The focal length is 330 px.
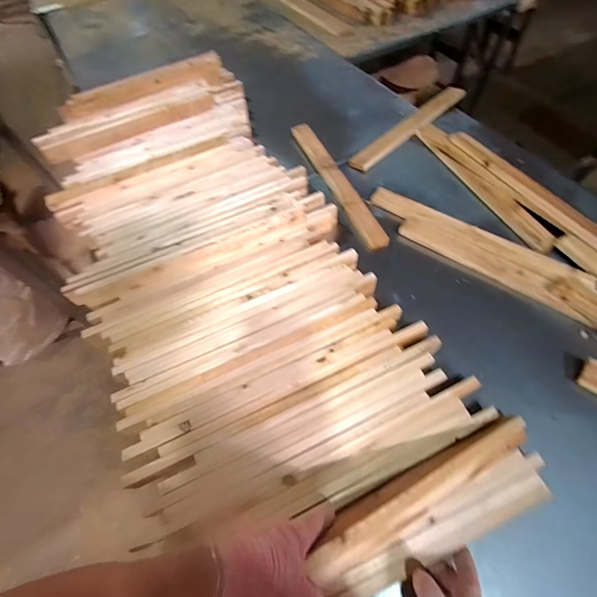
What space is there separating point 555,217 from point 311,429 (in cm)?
71.7

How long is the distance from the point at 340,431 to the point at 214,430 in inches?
8.28

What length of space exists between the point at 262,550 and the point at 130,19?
2.35m

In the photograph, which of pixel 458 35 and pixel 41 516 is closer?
pixel 41 516

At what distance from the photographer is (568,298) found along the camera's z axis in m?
0.66

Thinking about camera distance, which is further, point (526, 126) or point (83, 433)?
point (526, 126)

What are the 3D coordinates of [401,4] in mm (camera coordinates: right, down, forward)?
(463, -1328, 1501)

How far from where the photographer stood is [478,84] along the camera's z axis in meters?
2.15

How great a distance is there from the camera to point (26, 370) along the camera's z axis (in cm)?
160.4

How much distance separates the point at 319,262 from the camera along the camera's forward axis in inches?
28.30

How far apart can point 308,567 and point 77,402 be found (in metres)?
1.46

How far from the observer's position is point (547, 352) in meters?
0.62

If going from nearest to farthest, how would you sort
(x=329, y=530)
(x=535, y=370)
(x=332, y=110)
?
(x=329, y=530) → (x=535, y=370) → (x=332, y=110)

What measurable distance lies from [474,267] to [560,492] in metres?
0.43

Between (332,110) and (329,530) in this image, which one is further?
(332,110)

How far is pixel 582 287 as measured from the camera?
66.3cm

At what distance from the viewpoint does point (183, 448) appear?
0.55 metres

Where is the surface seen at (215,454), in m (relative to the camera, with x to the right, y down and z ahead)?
(-0.135, 0.255, 0.543)

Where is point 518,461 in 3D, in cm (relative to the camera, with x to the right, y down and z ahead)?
(33.1, 24.4, 49.9)

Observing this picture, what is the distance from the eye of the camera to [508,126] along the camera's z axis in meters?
2.05

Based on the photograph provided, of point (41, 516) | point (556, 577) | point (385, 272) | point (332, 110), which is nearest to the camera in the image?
point (556, 577)

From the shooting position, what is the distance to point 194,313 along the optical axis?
68.1 centimetres

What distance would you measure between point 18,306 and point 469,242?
57.13 inches
